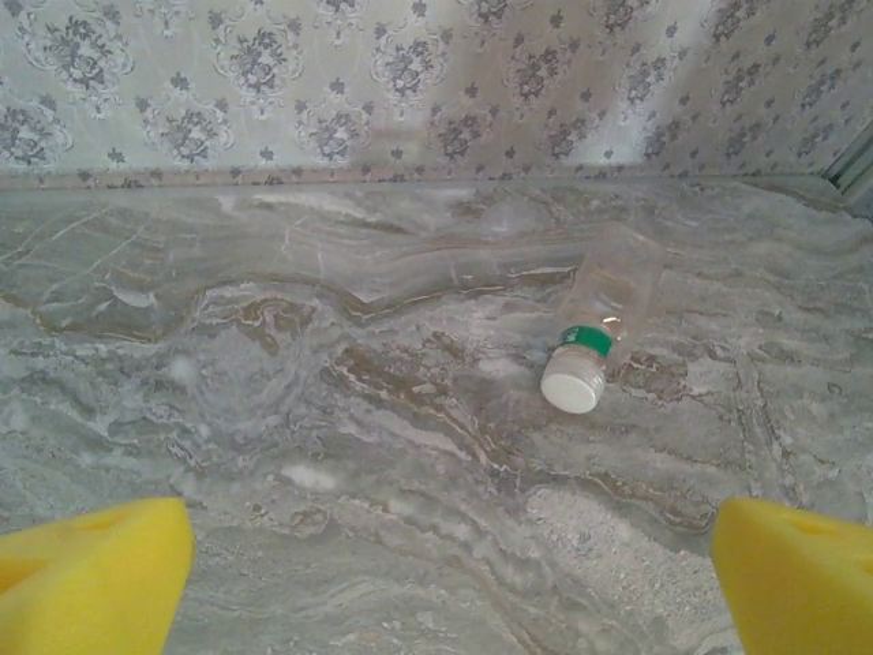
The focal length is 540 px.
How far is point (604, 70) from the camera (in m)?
0.482
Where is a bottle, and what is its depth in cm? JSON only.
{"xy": [604, 307], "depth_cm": 38.1}
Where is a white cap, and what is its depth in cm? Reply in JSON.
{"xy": [570, 385], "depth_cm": 35.0}
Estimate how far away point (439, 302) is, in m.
0.421
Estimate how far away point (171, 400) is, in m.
0.331
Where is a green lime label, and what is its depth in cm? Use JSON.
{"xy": [580, 335], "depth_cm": 36.6}
